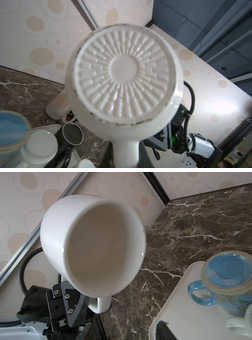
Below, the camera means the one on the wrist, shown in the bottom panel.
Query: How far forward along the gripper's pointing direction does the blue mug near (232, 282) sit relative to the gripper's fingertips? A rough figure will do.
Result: 10 cm.
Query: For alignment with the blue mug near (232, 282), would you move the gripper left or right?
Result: Right.
